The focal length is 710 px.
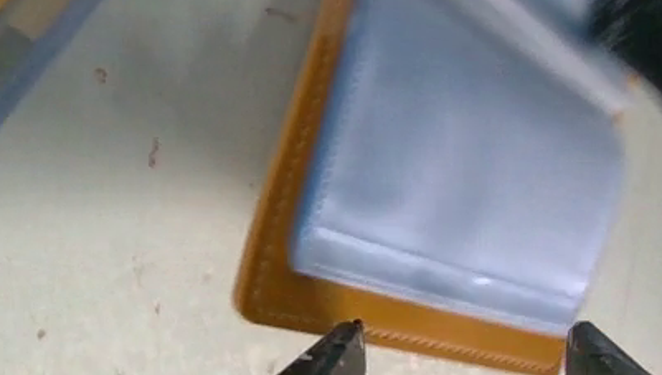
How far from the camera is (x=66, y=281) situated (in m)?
0.150

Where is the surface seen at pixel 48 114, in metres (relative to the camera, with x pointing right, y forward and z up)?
(-0.049, 0.138, 0.012)

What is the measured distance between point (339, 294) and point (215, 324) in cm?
3.1

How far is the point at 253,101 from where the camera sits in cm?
15.4

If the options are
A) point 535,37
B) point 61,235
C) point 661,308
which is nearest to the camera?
point 61,235

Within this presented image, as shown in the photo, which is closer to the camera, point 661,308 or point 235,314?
point 235,314

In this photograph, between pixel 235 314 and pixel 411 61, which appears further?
pixel 235 314

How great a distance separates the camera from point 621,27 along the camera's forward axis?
0.166m

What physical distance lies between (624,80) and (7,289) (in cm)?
15.4

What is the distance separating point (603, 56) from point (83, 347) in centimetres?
14.0

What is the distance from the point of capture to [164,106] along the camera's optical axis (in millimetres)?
147

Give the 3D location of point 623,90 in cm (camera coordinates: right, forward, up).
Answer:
(8.1, 18.9, 2.8)

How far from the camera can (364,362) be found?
0.147 m

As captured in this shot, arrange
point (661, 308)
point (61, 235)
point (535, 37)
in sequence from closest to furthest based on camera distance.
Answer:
1. point (61, 235)
2. point (535, 37)
3. point (661, 308)

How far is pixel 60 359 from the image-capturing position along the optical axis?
15.5 cm

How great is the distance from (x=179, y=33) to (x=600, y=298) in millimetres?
166

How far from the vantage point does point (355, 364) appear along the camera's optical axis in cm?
13.7

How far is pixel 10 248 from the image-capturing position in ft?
0.471

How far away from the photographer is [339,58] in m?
0.145

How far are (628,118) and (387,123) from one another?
0.330 feet

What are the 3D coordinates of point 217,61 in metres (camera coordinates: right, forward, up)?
(-0.021, 0.148, 0.024)

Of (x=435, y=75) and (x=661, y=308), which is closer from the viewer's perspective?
(x=435, y=75)
